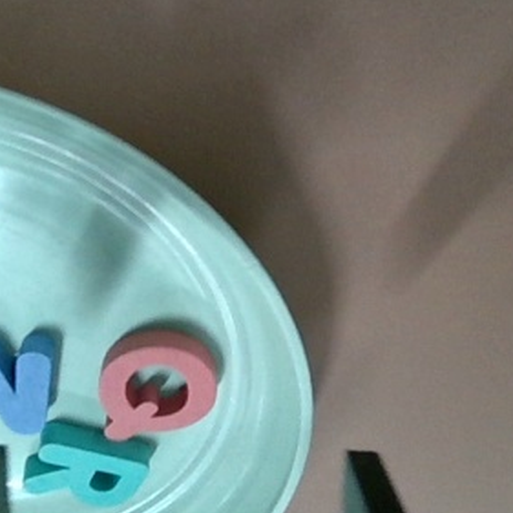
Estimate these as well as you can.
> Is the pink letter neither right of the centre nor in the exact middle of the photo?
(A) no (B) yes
(B) yes
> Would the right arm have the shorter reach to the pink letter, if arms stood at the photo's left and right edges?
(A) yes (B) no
(B) no
